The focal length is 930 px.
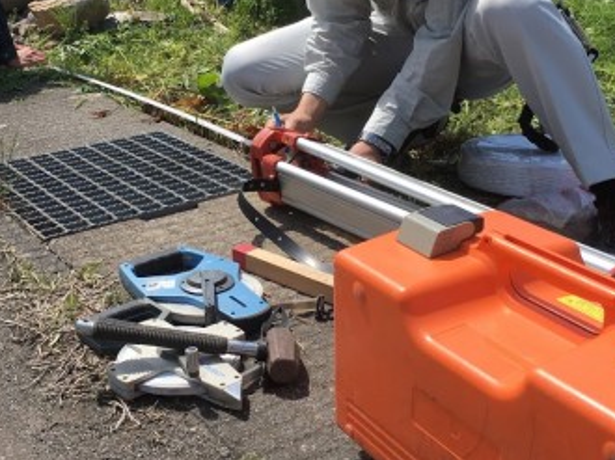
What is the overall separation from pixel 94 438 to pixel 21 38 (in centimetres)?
436

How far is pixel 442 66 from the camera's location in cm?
297

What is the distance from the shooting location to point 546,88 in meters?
2.74

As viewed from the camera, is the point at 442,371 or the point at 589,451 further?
the point at 442,371

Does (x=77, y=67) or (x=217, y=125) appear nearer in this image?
(x=217, y=125)

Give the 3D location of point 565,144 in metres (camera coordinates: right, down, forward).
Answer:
(0.75, -0.25, 2.76)

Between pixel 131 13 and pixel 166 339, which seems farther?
pixel 131 13

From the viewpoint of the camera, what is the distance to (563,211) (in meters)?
3.03

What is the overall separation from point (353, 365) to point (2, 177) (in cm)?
225

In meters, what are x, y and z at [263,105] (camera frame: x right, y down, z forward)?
(-0.17, -0.49, 3.67)

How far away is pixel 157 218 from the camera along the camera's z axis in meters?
3.26

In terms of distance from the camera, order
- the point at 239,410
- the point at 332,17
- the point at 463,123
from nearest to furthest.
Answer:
the point at 239,410 → the point at 332,17 → the point at 463,123

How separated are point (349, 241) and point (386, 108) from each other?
0.44 metres

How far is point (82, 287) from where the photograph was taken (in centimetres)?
272

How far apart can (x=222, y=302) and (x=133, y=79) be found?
267 centimetres

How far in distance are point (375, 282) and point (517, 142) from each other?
187cm

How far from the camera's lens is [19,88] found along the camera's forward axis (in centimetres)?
487

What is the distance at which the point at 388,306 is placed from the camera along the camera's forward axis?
5.44 ft

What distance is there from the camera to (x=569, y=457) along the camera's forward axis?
137 cm

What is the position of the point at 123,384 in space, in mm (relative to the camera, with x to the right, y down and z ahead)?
(-437, 367, 2227)

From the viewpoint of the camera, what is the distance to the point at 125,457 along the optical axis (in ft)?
6.81

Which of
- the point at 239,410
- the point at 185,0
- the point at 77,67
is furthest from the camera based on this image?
the point at 185,0

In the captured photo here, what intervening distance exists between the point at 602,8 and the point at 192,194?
147 inches
